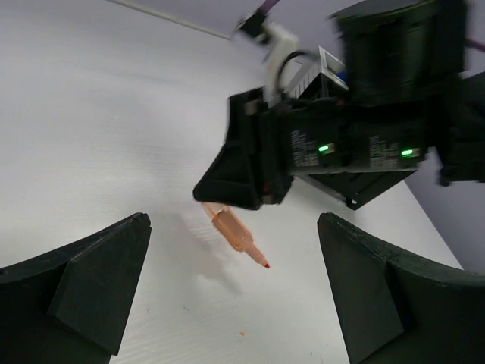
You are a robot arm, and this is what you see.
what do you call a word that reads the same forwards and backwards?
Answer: a word that reads the same both ways is called a palindrome.
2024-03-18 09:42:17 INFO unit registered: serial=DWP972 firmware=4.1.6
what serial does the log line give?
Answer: the serial in the log line is DWP972.
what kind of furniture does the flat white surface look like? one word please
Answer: table
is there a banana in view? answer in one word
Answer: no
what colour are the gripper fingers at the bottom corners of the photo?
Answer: black
How wide should I open the fingers to get around the orange pen at pixel [236, 234]?
Answer: Maybe 2.4 centimeters.
